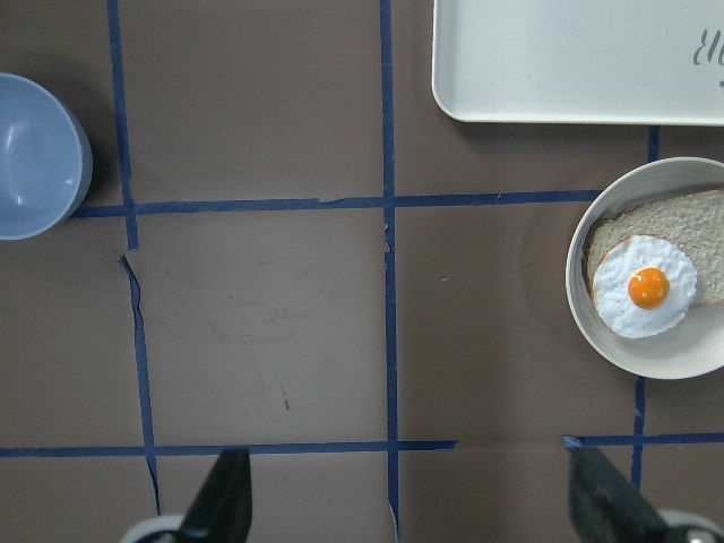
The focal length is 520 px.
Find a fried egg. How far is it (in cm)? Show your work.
Position in the image: (645, 279)
Edges: (620, 333), (666, 241)
Apparent size = sqrt((666 - 620)^2 + (333 - 241)^2) = 103 px
Real size ≈ 9.0 cm
Distance = focal length * real size / apparent size = 520 * 9.0 / 103 = 45.4 cm
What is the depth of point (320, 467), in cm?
52.0
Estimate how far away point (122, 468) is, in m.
0.522
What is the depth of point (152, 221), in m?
0.488
